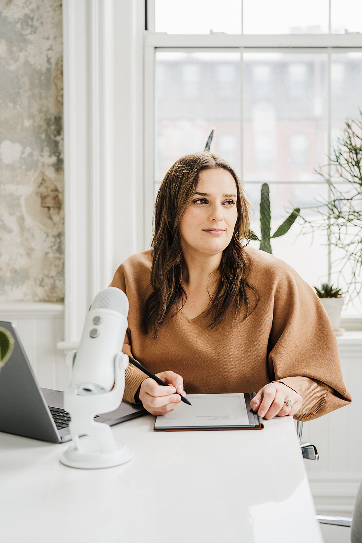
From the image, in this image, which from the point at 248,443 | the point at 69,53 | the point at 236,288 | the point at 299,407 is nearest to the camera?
the point at 248,443

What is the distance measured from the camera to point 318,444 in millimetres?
2129

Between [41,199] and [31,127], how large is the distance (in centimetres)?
34

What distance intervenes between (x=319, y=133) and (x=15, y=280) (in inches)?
65.1

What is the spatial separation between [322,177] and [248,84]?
23.5 inches

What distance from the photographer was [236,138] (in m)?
2.34

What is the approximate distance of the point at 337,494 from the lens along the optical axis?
2.12 meters

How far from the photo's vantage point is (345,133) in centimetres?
226

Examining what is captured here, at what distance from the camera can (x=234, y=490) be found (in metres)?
0.68

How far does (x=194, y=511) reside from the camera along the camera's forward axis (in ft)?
2.03

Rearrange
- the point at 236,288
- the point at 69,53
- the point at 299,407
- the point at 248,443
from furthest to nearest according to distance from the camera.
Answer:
the point at 69,53 > the point at 236,288 > the point at 299,407 > the point at 248,443

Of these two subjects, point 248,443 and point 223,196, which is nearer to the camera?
point 248,443

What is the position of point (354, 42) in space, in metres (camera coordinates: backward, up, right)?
(-2.25, 1.11, 0.84)

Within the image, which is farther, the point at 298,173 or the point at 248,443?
the point at 298,173

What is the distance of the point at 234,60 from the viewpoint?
2305mm

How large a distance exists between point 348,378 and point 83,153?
62.3 inches

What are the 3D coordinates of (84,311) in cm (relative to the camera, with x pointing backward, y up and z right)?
(-214, -18, -45)

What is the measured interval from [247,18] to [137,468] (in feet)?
7.32

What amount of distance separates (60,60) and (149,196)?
2.45 feet

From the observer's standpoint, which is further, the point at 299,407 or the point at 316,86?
the point at 316,86

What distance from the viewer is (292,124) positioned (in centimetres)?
232

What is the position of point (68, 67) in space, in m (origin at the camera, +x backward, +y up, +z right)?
(-2.06, 0.91, -0.50)

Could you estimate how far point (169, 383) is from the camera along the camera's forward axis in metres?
1.13
